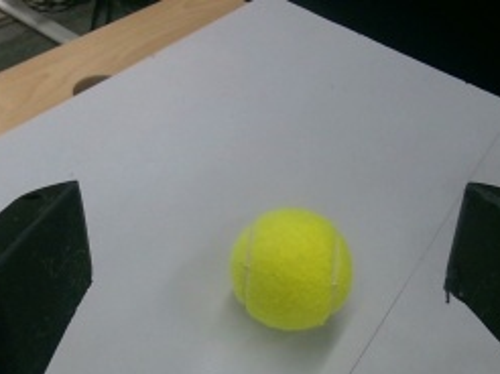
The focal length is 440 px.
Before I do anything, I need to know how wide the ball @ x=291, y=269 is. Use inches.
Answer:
The width across the ball @ x=291, y=269 works out to 2.5 in.
